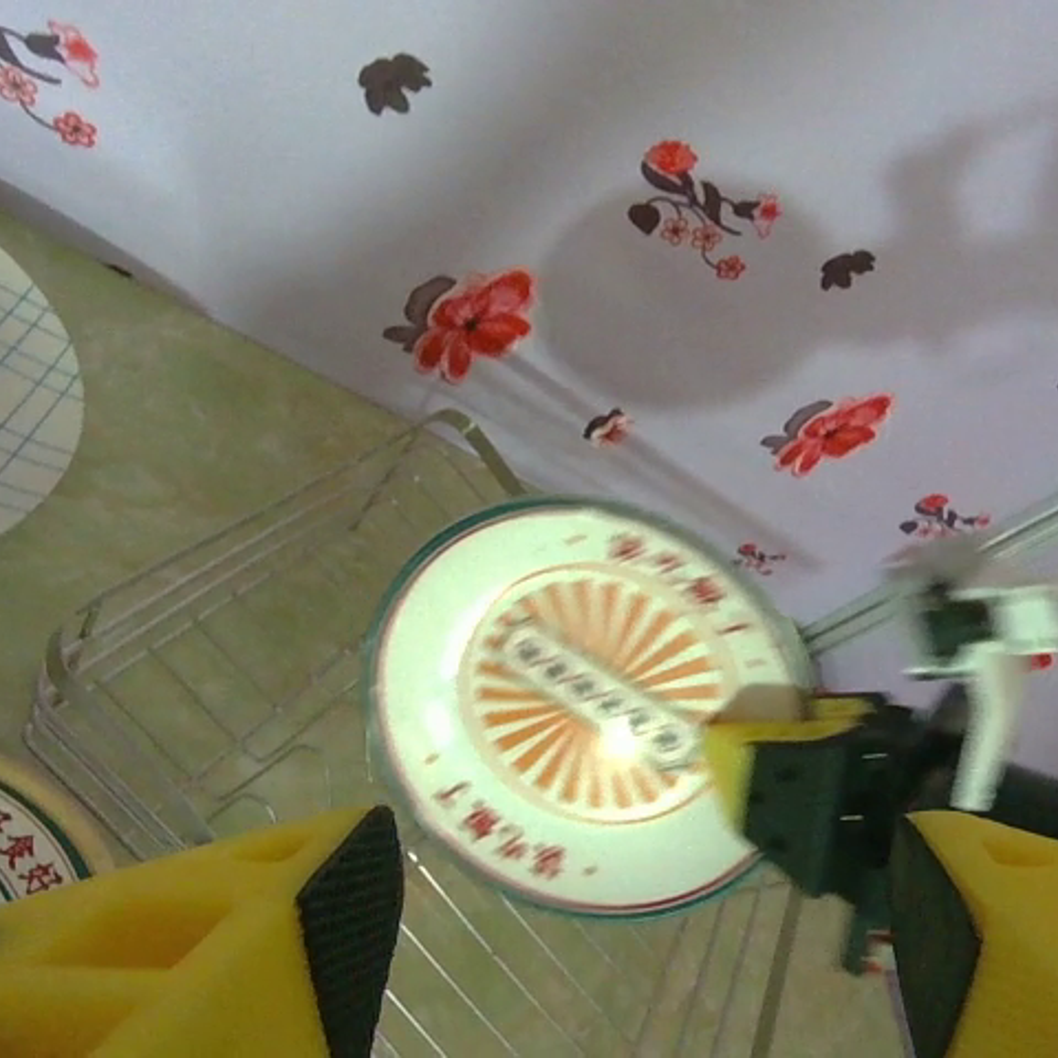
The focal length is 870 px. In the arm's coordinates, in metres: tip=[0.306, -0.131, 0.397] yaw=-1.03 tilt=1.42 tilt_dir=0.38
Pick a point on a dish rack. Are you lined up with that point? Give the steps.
Dish rack: at (197, 710)
Spot straight below the gripper: left of the image
Offset right in the image ≈ 0.044 m
Offset up in the image ≈ 0.219 m
Image right, in the arm's axes = (cos(yaw), sin(yaw)) = (cos(-1.03), sin(-1.03)) = (0.515, -0.857)
Image up, in the arm's axes = (-sin(yaw), cos(yaw)) = (0.857, 0.515)
Move = offset right × image right + offset up × image up = 0.044 × (0.515, -0.857) + 0.219 × (0.857, 0.515) = (0.210, 0.075) m
New position = tip + move = (0.306, -0.131) + (0.210, 0.075) = (0.516, -0.056) m
Length of the move = √(0.210² + 0.075²) = 0.223 m
Lined up (within 0.02 m)? 0.223 ≥ 0.02, so no
